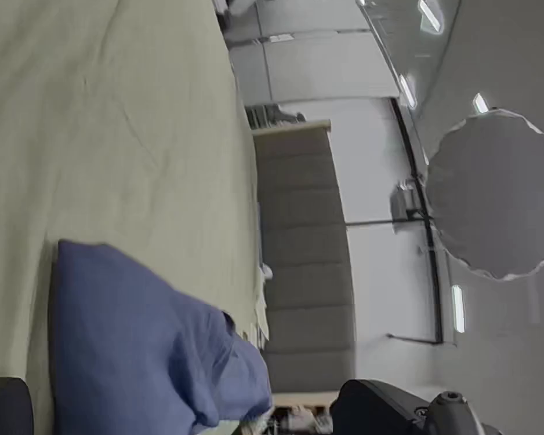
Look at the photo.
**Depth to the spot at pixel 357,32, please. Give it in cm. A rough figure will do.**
332

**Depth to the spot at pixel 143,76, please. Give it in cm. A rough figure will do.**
28

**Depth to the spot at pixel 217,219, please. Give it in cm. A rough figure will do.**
59

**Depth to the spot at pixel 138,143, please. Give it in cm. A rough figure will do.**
26

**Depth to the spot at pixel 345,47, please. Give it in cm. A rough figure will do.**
323

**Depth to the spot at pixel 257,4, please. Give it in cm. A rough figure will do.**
360

